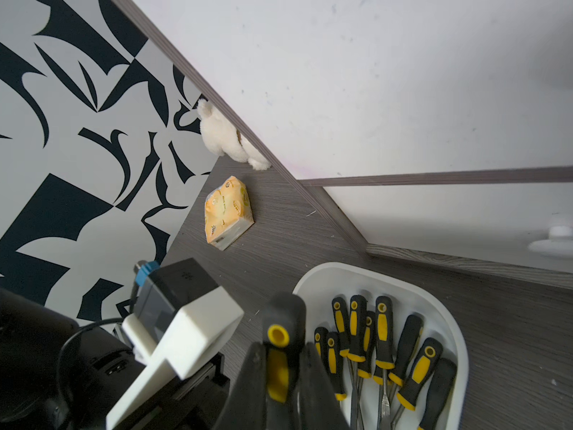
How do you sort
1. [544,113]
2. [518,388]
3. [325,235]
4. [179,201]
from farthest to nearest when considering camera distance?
1. [179,201]
2. [325,235]
3. [518,388]
4. [544,113]

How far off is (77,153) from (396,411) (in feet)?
2.401

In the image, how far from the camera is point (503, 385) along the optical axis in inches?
7.57

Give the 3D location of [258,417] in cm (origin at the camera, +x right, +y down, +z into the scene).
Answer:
(-0.7, 4.4, 5.6)

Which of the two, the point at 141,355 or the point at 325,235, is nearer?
the point at 141,355

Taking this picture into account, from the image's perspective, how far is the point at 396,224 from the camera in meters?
0.214

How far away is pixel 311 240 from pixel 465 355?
0.784 ft

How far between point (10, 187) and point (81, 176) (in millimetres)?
115

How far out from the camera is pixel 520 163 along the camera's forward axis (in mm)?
101

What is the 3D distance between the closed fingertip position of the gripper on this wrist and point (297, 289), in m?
0.179

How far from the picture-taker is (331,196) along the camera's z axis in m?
0.218

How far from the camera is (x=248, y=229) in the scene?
1.611 ft

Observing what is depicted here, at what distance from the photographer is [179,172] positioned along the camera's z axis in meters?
0.715

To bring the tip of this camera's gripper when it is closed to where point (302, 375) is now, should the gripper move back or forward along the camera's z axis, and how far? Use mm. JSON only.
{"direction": "back", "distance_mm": 20}

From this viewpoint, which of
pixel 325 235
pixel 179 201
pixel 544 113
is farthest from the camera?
pixel 179 201

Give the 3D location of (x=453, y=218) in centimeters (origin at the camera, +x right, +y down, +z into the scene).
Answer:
(11.7, 0.2, 16.8)

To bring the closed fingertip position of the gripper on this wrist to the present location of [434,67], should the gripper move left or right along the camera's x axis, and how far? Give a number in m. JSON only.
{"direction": "right", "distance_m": 0.049}

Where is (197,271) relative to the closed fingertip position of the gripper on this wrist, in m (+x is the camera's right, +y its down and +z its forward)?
(-0.051, -0.022, 0.040)

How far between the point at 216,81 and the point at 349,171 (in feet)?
0.301

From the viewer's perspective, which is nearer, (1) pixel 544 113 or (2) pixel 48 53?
(1) pixel 544 113

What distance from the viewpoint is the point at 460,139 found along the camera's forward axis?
102 millimetres

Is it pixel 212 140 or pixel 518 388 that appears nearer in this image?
pixel 518 388

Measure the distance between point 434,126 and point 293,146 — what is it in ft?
0.257

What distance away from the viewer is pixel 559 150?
0.088 meters

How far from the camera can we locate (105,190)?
594 millimetres

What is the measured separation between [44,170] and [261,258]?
50.7 centimetres

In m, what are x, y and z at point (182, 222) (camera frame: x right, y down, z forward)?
(-0.317, 0.022, 0.736)
